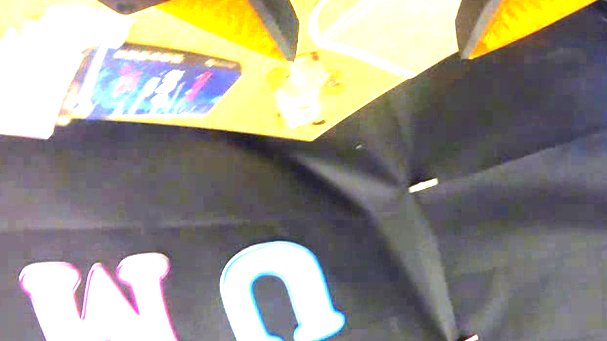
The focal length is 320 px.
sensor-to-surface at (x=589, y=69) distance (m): 0.676
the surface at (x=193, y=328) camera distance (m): 0.620
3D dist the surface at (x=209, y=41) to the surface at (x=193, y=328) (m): 0.678
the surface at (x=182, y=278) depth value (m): 0.671
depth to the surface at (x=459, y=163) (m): 1.059
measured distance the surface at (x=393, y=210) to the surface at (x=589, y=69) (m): 0.948
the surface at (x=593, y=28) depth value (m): 0.636
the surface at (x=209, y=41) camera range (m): 0.525
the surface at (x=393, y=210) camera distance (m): 1.186
